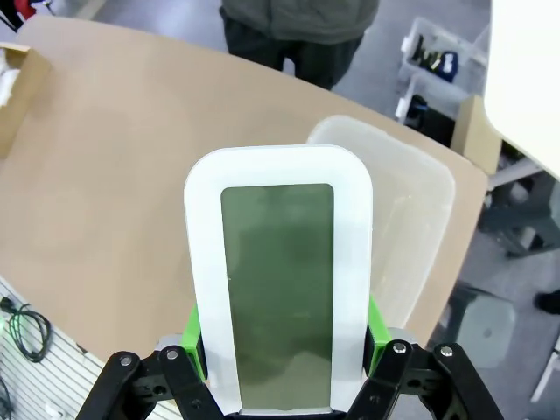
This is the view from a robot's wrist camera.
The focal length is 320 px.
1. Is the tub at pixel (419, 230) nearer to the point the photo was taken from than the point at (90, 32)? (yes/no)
yes
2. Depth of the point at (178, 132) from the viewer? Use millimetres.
506 mm
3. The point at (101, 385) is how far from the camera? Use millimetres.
82 mm
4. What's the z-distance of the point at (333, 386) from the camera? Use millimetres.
116 mm
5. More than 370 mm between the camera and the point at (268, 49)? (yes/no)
yes
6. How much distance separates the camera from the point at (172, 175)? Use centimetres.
49.9 cm
